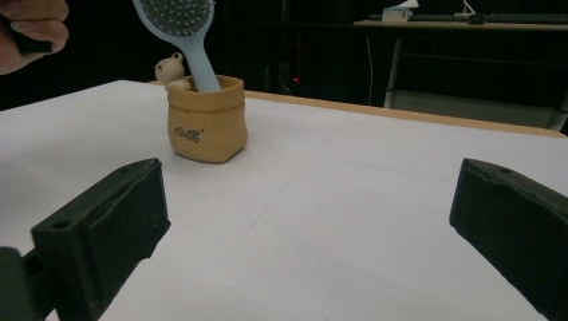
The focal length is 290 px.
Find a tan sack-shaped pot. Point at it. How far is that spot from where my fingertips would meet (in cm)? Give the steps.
Where the fingertips would meet: at (306, 177), depth ≈ 11.2 cm
Tan sack-shaped pot: at (208, 134), depth ≈ 28.6 cm
Forward = object depth - fingertip depth = 28.6 - 11.2 = 17.4 cm
Right of the fingertips ≈ -8.3 cm
Down from the fingertips ≈ -3.2 cm
Straight-line distance = sqrt(forward^2 + right^2 + down^2) = sqrt(17.4^2 + (-8.3)^2 + (-3.2)^2) = 19.5 cm
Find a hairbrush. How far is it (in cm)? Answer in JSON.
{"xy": [176, 19], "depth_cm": 26.6}
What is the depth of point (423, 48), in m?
1.496
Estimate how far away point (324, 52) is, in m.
1.674
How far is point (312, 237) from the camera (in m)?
0.208
